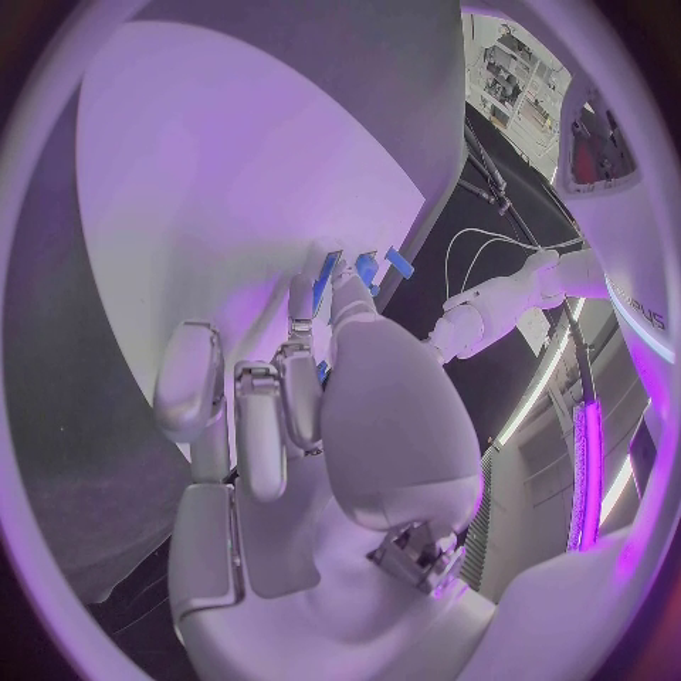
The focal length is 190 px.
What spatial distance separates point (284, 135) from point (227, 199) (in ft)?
0.098

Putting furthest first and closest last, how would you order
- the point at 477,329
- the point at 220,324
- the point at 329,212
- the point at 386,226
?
1. the point at 477,329
2. the point at 386,226
3. the point at 329,212
4. the point at 220,324

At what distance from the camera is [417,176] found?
193 millimetres

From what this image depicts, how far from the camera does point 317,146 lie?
0.234 ft

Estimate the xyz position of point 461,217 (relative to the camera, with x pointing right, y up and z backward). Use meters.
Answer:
(0.505, 0.385, -0.597)

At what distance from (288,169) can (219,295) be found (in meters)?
0.055

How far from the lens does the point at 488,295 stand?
33.4 cm

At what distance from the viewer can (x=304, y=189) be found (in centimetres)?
8.3

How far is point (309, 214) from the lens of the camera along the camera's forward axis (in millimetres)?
98

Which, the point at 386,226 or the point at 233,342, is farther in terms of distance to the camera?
the point at 386,226

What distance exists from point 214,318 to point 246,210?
0.146 feet

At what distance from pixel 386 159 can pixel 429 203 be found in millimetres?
285

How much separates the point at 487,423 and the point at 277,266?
134.8 centimetres

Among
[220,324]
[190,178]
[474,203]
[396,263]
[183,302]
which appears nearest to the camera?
[190,178]

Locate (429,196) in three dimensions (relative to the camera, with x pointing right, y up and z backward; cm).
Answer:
(17.8, 21.4, -29.4)

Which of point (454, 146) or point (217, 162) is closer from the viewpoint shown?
point (217, 162)

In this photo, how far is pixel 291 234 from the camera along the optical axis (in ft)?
0.315

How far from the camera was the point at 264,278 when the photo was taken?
9.9cm

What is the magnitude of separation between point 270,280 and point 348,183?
6.9 centimetres

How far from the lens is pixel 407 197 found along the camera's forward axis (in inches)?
8.08

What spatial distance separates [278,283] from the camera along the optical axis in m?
0.112

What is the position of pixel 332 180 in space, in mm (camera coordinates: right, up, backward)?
(0, 72, -94)

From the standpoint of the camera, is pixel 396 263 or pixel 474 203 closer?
pixel 396 263
